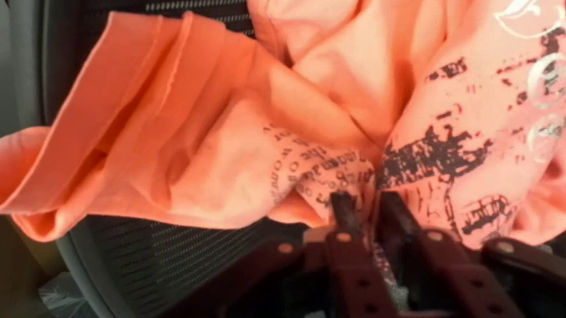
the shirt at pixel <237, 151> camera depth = 19cm.
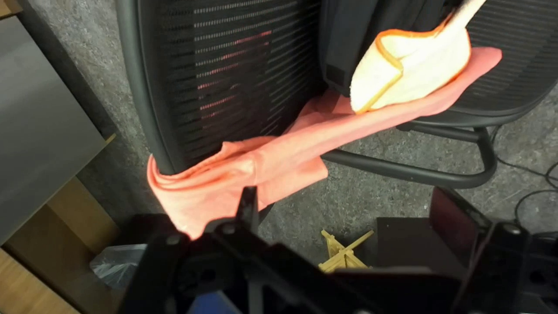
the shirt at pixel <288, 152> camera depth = 33cm.
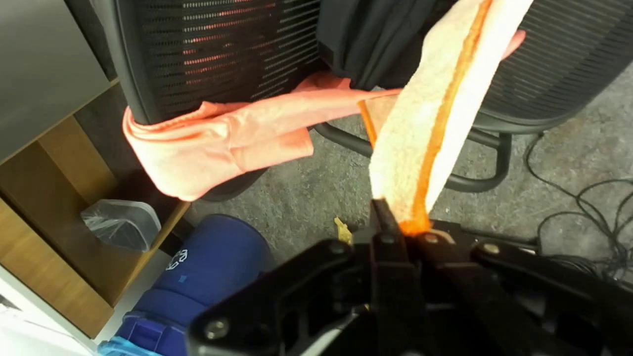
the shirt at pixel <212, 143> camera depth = 36cm.
